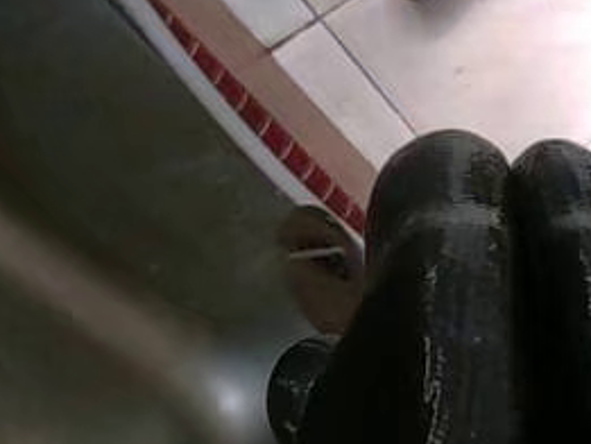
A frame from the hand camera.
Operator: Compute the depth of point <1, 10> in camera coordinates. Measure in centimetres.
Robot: approx. 40.9 centimeters
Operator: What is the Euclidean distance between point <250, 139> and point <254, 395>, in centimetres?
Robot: approx. 17.8 centimeters
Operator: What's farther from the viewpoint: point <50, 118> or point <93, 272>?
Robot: point <93, 272>
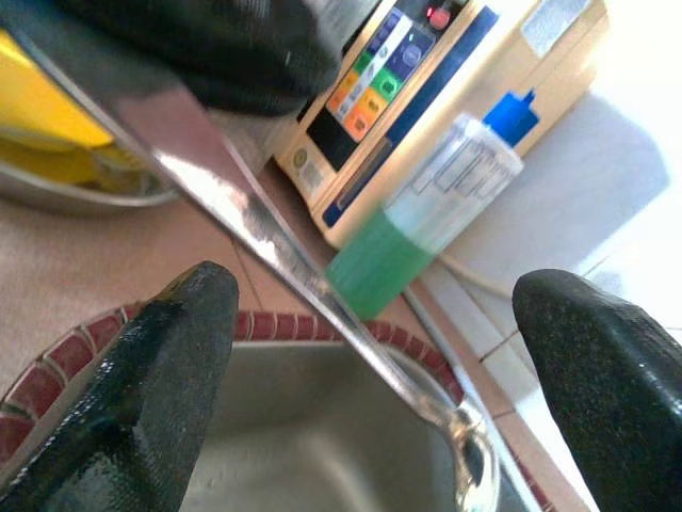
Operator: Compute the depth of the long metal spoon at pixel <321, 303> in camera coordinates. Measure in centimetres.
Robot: approx. 9.3 centimeters
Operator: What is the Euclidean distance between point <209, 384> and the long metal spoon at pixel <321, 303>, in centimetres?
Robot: approx. 2.8 centimeters
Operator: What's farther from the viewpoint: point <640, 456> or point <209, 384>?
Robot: point <209, 384>
